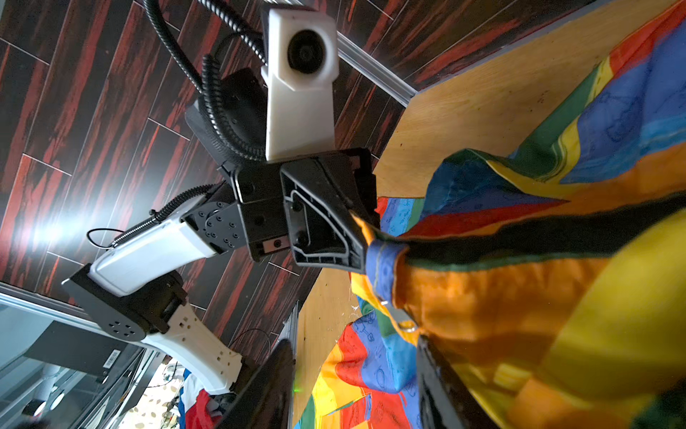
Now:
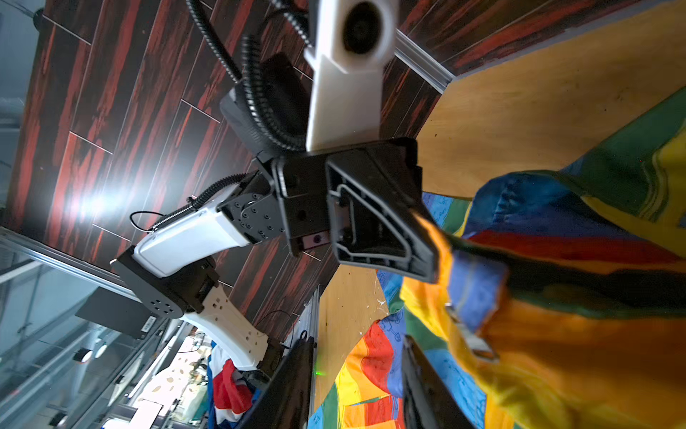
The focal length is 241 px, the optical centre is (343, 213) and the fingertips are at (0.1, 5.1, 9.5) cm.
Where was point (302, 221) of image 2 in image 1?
[260, 225]
